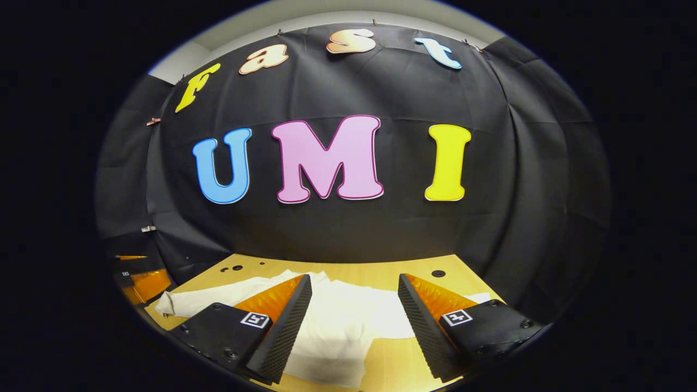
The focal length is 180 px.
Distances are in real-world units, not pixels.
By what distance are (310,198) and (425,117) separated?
507 millimetres

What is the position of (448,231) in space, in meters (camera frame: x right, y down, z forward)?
(0.397, 0.142, 0.608)

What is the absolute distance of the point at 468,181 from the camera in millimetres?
539

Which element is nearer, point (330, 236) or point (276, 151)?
point (276, 151)

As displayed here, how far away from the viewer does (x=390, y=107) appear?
0.491m

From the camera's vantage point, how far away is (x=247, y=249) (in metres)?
0.685

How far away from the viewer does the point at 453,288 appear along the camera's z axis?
0.399 meters

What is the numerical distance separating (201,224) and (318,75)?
858 mm

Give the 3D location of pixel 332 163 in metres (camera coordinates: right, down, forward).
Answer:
(-0.054, -0.132, 0.539)

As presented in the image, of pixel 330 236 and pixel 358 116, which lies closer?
pixel 358 116

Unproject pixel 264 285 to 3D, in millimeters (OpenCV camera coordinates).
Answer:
(-286, 327, 474)

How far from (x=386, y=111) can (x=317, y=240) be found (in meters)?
0.580

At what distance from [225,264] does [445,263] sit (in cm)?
96.8

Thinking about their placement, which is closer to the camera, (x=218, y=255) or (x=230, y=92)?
(x=230, y=92)

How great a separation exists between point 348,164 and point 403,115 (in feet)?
0.871

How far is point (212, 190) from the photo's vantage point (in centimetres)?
53.9

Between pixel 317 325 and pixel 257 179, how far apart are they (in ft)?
1.831

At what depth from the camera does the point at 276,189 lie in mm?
575

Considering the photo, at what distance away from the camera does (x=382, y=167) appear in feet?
1.790

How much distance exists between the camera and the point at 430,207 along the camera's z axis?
58.1 cm

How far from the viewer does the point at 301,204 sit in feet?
1.936
